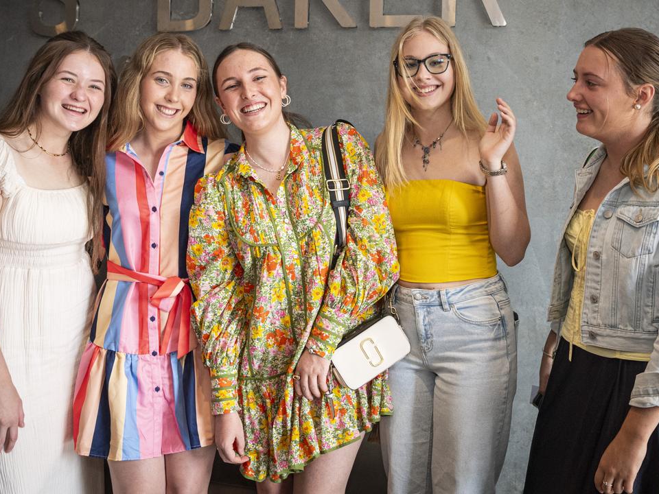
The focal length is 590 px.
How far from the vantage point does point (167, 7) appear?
3025 mm

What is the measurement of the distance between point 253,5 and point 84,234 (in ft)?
4.77

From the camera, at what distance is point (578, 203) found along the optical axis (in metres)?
1.86

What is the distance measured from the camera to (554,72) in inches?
104

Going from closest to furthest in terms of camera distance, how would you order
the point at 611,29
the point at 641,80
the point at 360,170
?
the point at 641,80 < the point at 360,170 < the point at 611,29

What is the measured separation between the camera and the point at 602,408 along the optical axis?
164 cm

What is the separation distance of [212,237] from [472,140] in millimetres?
972

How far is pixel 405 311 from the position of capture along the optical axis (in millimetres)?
2023

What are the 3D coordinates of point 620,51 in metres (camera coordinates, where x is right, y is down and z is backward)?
(0.82, -0.55, -1.63)

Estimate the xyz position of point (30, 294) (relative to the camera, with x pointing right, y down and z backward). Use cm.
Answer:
(-103, 16, -208)

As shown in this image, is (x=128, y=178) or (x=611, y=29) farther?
(x=611, y=29)

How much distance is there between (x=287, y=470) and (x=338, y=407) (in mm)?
271

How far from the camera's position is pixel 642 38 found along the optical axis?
63.6 inches

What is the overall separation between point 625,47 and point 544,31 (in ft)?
3.64

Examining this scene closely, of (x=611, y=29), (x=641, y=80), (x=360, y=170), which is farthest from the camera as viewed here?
(x=611, y=29)

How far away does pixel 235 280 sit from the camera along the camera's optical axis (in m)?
2.09

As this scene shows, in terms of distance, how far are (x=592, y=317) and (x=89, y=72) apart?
6.19 feet

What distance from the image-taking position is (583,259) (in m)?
1.75

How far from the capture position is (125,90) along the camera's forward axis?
7.17 ft

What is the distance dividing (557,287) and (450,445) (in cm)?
64

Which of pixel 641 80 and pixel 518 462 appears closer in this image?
pixel 641 80

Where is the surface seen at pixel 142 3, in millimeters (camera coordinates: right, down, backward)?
(-963, -1260, -3089)

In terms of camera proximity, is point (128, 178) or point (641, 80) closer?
point (641, 80)
